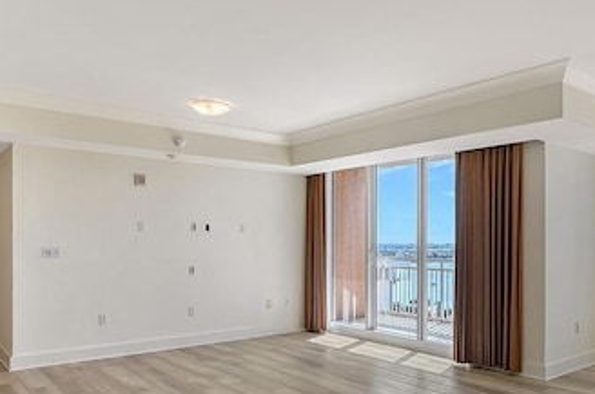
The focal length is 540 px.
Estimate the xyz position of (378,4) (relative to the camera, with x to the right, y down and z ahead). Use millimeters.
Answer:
(492, -1119, 3196)

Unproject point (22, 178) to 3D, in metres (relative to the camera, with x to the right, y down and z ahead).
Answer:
(-2.76, -0.16, 6.16)

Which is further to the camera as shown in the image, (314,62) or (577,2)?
(314,62)

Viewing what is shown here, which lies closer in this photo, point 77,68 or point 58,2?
point 58,2

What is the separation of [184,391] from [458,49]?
3.69 metres

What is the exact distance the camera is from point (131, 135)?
6197 millimetres

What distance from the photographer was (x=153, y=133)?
6329mm

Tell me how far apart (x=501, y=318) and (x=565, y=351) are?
2.39 feet

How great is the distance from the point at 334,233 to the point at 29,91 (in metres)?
4.03

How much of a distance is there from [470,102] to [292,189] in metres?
3.69

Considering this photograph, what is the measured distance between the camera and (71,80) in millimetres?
5114

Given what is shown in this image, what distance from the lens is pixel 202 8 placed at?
346cm

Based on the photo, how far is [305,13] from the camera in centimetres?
341

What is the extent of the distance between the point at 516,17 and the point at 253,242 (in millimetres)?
5133

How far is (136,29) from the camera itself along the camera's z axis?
12.7ft

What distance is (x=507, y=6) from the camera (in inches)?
121

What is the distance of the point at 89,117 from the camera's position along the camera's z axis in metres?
5.95

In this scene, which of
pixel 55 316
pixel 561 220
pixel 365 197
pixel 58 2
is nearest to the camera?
pixel 58 2

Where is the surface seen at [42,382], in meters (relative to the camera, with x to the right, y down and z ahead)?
(-2.33, 1.75, 5.41)

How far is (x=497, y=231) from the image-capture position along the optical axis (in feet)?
17.5

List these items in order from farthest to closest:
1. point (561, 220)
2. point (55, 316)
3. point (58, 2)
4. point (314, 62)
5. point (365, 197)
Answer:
point (365, 197)
point (55, 316)
point (561, 220)
point (314, 62)
point (58, 2)

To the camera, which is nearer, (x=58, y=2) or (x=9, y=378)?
(x=58, y=2)

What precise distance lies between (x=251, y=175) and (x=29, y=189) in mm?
2624
